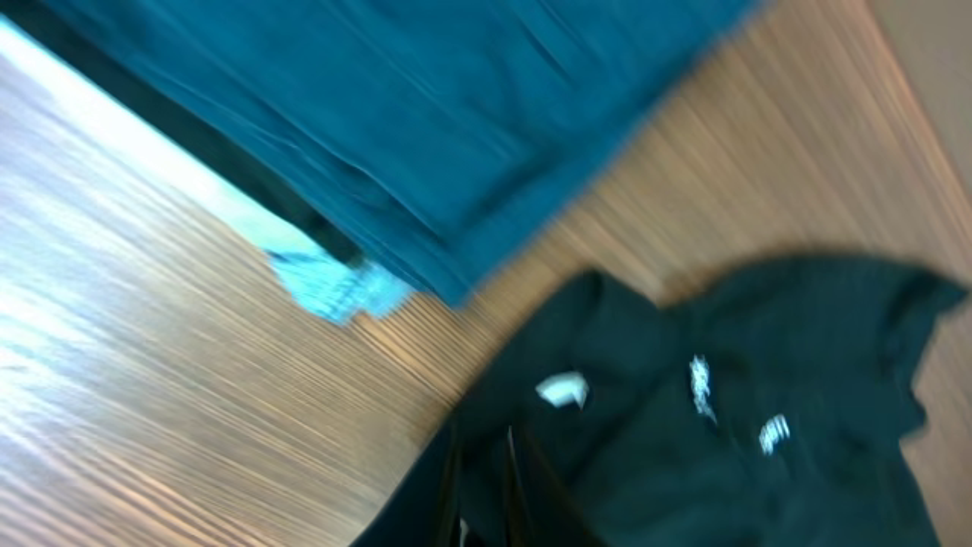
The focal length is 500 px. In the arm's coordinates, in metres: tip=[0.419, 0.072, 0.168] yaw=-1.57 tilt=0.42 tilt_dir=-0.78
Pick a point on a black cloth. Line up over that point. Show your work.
Black cloth: at (245, 172)
Spot straight below the gripper: (390, 293)
Offset right in the picture ≈ -0.060 m
Offset up in the picture ≈ 0.055 m
Picture right, in the arm's axes = (cos(yaw), sin(yaw)) = (cos(-1.57), sin(-1.57)) = (0.001, -1.000)
Picture up, in the arm's axes = (-sin(yaw), cos(yaw)) = (1.000, 0.001)
Move = offset right × picture right + offset up × picture up = -0.060 × (0.001, -1.000) + 0.055 × (1.000, 0.001) = (0.055, 0.060) m
Target = tip + move = (0.419, 0.072) + (0.055, 0.060) = (0.474, 0.132) m
Length of the move = √(0.055² + 0.060²) = 0.081 m
Lined up before moving (within 0.02 m)? 0.081 ≥ 0.02, so no
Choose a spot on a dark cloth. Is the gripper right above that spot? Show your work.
Dark cloth: at (808, 328)
Spot straight below the gripper: (390, 293)
Offset right in the picture ≈ 0.306 m
Offset up in the picture ≈ -0.047 m
Picture right, in the arm's axes = (cos(yaw), sin(yaw)) = (cos(-1.57), sin(-1.57)) = (0.001, -1.000)
Picture up, in the arm's axes = (-sin(yaw), cos(yaw)) = (1.000, 0.001)
Move = offset right × picture right + offset up × picture up = 0.306 × (0.001, -1.000) + (-0.047) × (1.000, 0.001) = (-0.047, -0.306) m
Target = tip + move = (0.419, 0.072) + (-0.047, -0.306) = (0.372, -0.234) m
Length of the move = √((-0.047)² + (-0.306)²) = 0.310 m
Lined up (within 0.02 m)? 0.310 ≥ 0.02, so no
